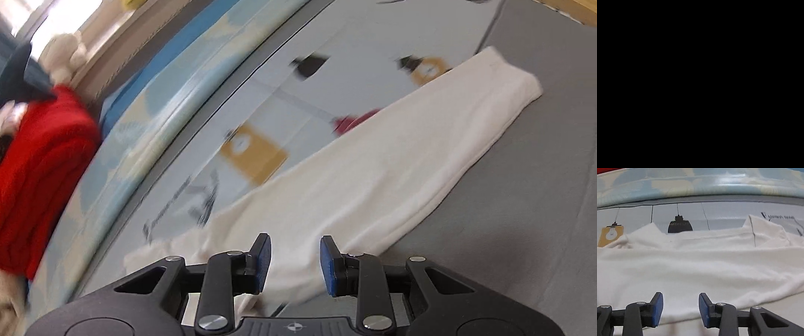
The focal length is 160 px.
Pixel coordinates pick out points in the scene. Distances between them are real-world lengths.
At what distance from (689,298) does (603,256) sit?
18.8cm

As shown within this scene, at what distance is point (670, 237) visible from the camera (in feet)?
1.168

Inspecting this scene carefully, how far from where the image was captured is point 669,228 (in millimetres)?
374

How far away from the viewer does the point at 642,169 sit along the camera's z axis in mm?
555

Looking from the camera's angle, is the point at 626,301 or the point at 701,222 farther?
the point at 701,222

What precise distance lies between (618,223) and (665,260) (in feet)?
0.571

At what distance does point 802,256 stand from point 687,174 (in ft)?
1.510

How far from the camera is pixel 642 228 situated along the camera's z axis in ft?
1.181

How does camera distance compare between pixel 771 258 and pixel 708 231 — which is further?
pixel 708 231

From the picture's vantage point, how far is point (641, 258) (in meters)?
0.311

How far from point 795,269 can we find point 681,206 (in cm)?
33.0

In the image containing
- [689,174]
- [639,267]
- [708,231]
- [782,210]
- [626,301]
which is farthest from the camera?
[689,174]

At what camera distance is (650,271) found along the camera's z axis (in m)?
0.297

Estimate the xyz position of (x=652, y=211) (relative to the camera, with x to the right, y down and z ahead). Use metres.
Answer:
(-0.126, -0.108, 0.410)

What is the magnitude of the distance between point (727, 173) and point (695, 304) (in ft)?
1.653

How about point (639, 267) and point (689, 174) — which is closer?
point (639, 267)

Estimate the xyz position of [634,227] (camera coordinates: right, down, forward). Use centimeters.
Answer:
(-15.9, -5.9, 36.8)

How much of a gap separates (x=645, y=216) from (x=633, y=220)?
0.033 meters

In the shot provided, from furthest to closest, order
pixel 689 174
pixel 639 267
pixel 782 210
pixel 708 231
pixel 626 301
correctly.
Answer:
pixel 689 174 > pixel 782 210 > pixel 708 231 > pixel 639 267 > pixel 626 301

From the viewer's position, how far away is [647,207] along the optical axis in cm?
42.1

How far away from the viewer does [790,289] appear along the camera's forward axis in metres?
0.294

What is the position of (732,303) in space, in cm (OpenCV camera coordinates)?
(5.6, 8.7, 27.0)

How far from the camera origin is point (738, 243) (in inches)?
14.29
